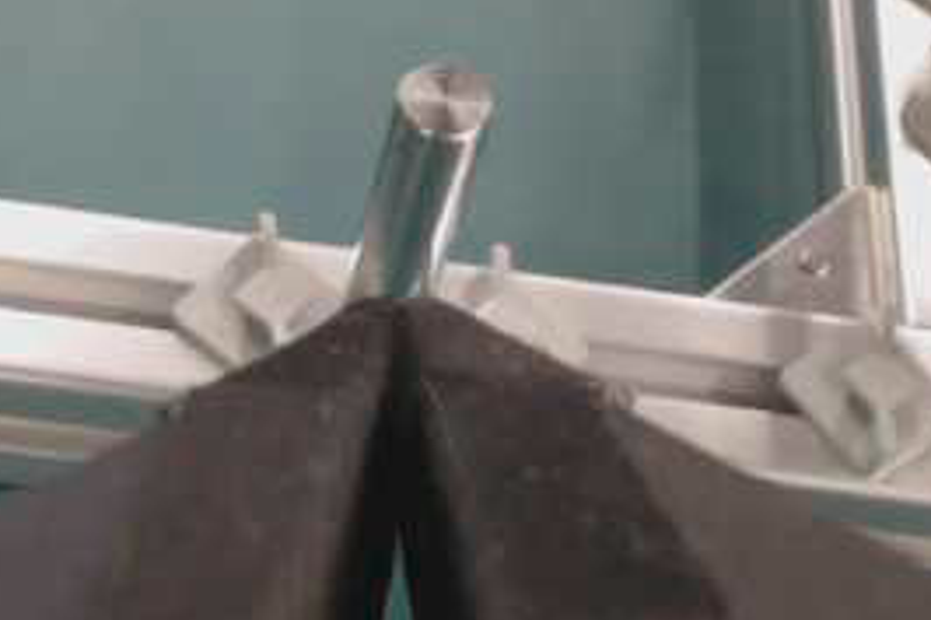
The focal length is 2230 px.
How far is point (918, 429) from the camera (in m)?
0.31
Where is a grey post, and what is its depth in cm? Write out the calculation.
Position in the image: (425, 169)
Endpoints: (377, 174), (461, 197)
Size in pixels = √((461 − 377)² + (197 − 174)²) = 87 px
Real size ≈ 1.1 cm
Depth = focal length × real size ÷ size in pixels = 2230 × 1.1 ÷ 87 = 28.2 cm
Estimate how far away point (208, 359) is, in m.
0.31
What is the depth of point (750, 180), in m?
0.37
